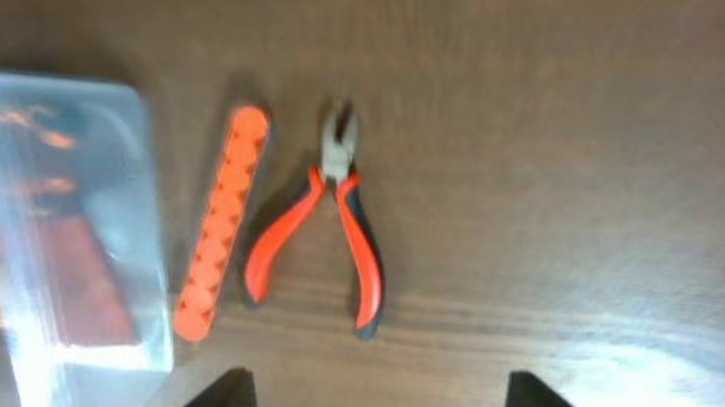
(1) In this photo, does pixel column 199, row 29 lie less than 100 millimetres from the point the shot was taken from?
Solution: no
(2) Depth-wise, pixel column 237, row 401 or pixel column 603, row 160: which comes first?
Solution: pixel column 237, row 401
(3) How far apart, point to point, are pixel column 85, row 149 and pixel column 454, row 21? A rough figure will do.
Solution: 198 millimetres
(4) How long would a straight line from pixel column 603, row 160 to pixel column 237, row 401 be? A rough figure will do.
Solution: 188 millimetres
(5) Pixel column 76, row 219 vs pixel column 454, row 21: how much deeper into the scene is the first? A rough figure will do.
Solution: 61 millimetres
(6) Where along the depth axis is pixel column 85, row 149, counting from the camera? A rough figure will do.
Solution: 258 millimetres
(7) Pixel column 660, row 179: less than 400 millimetres from camera?
Solution: yes
